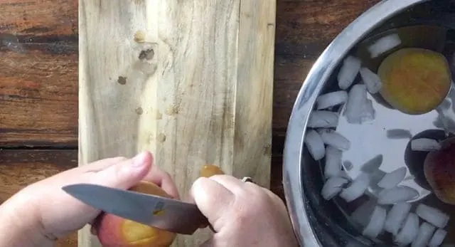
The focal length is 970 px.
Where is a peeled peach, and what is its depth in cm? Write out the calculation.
Position in the image: (414, 80)
Edge pixels: (381, 80), (451, 79)
Size in pixels = √((451 - 381)² + (80 - 79)²) = 70 px
Physical size ≈ 7.2 cm
Distance = focal length × physical size / size in pixels = 970 × 7.2 / 70 = 99.8 cm
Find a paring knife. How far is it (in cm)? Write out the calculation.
Position in the image: (141, 208)
Edge pixels: (62, 188), (208, 225)
Size in pixels = √((208 - 62)² + (225 - 188)²) = 151 px
Physical size ≈ 13.1 cm
Distance = focal length × physical size / size in pixels = 970 × 13.1 / 151 = 84.2 cm
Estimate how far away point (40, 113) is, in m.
1.05
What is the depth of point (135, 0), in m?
1.00
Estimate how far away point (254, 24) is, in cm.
99.9
